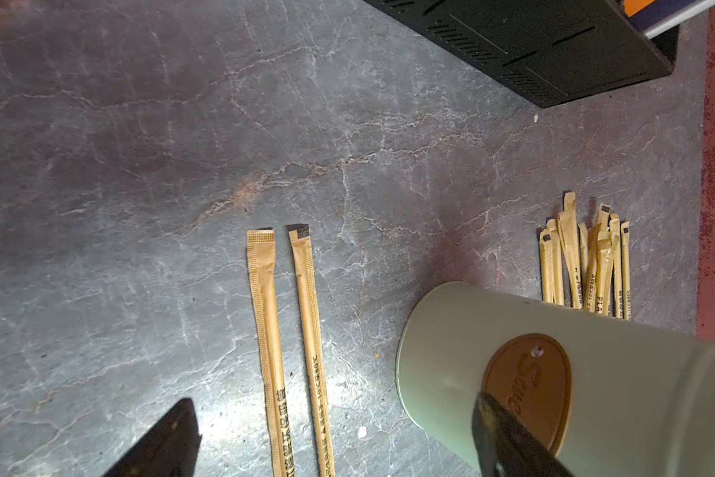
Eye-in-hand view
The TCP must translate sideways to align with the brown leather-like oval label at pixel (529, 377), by 9 centimetres to the right.
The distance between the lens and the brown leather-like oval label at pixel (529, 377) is 16 centimetres.
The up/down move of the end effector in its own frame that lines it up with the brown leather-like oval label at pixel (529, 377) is 4 centimetres down.
